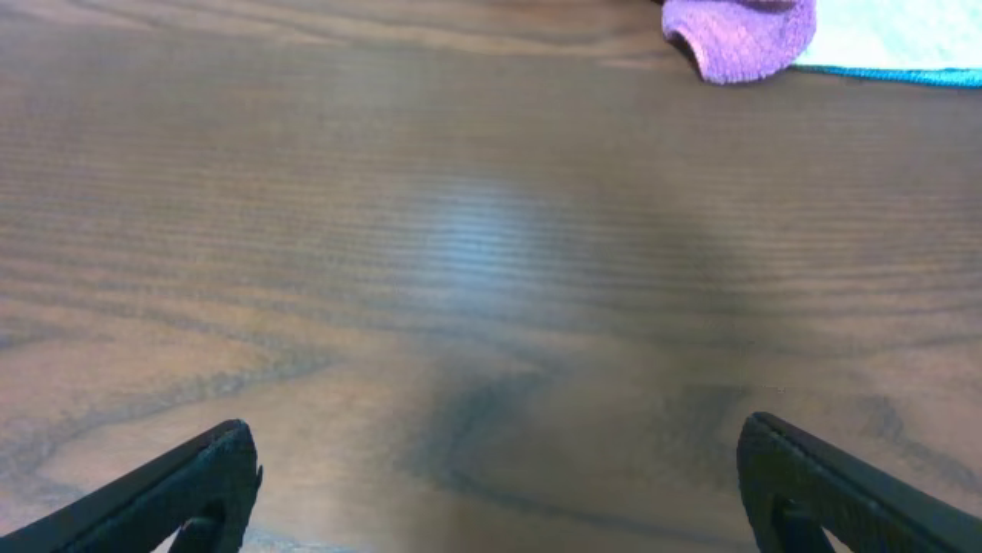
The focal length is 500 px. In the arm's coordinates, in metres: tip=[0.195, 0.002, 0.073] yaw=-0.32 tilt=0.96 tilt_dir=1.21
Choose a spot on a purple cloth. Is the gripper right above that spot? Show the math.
Purple cloth: at (744, 36)
Going straight down, the gripper lands at: (473, 504)
Gap right in the image: about 0.139 m
Gap up in the image: about 0.225 m
Image right, in the arm's axes = (cos(yaw), sin(yaw)) = (cos(-0.32), sin(-0.32)) = (0.949, -0.315)
Image up, in the arm's axes = (-sin(yaw), cos(yaw)) = (0.315, 0.949)
Move = gap right * image right + gap up * image up = 0.139 * (0.949, -0.315) + 0.225 * (0.315, 0.949) = (0.203, 0.170) m
New position = tip + move = (0.195, 0.002) + (0.203, 0.170) = (0.398, 0.172) m
Distance to move = sqrt(0.203^2 + 0.170^2) = 0.265 m
Lined up (within 0.02 m)? 0.265 >= 0.02, so no
